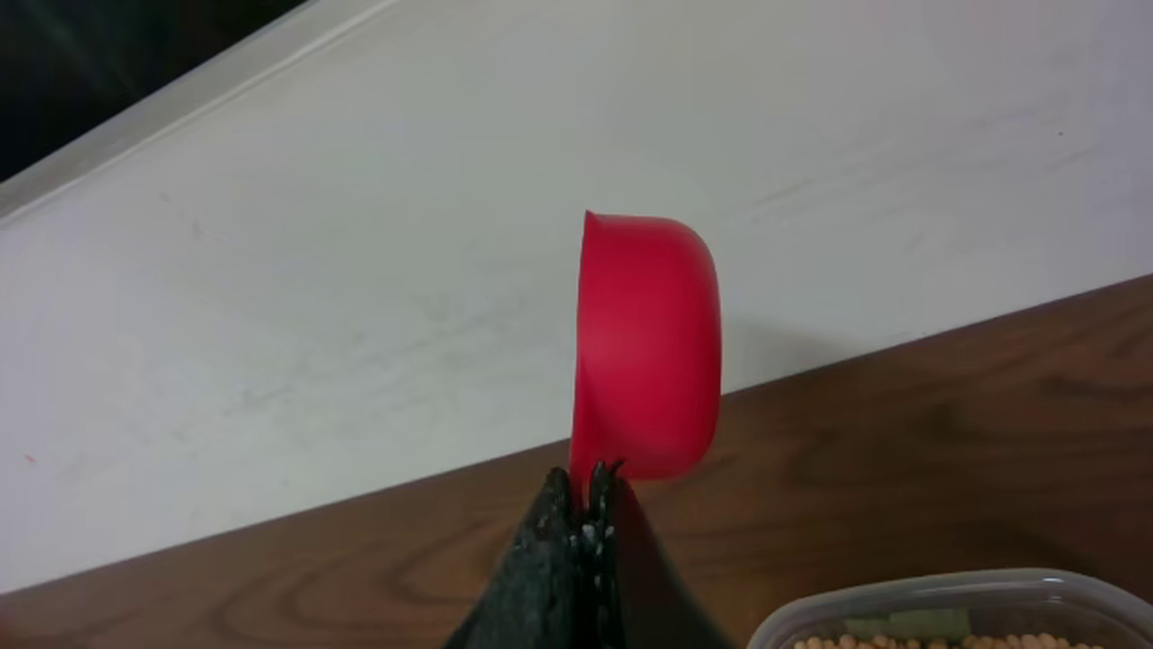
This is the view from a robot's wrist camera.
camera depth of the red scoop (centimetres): 10.0
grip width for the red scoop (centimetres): 2.5
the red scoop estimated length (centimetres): 4.9
